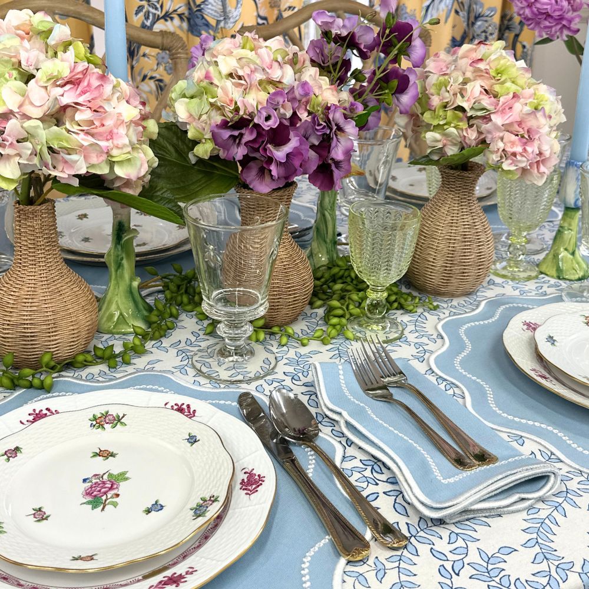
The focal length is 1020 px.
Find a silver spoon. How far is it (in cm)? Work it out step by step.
Position in the image: (306, 434)
Opposite edges: (272, 391), (398, 546)
Size in pixels = √((398 − 272)² + (546 − 391)²) = 200 px
True size ≈ 16.6 cm
Depth = focal length × true size / size in pixels = 1020 × 16.6 / 200 = 84.7 cm
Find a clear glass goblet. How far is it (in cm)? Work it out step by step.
Position in the image: (235, 278)
Opposite edges: (233, 381), (235, 195)
Size in pixels = √((235 − 233)² + (381 − 195)²) = 186 px
True size ≈ 17.2 cm
Depth = focal length × true size / size in pixels = 1020 × 17.2 / 186 = 94.3 cm
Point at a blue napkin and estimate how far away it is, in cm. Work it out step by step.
Position in the image: (422, 453)
Opposite edges: (314, 377), (532, 503)
Size in pixels = √((532 − 314)² + (503 − 377)²) = 252 px
True size ≈ 20.0 cm
Depth = focal length × true size / size in pixels = 1020 × 20.0 / 252 = 81.0 cm
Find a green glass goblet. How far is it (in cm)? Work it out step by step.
Position in the image: (381, 259)
Opposite edges: (376, 333), (384, 201)
Size in pixels = √((384 − 376)² + (333 − 201)²) = 132 px
True size ≈ 13.3 cm
Depth = focal length × true size / size in pixels = 1020 × 13.3 / 132 = 102.8 cm
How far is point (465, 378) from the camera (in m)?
0.959
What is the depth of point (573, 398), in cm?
89.4
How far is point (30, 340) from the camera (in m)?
0.925
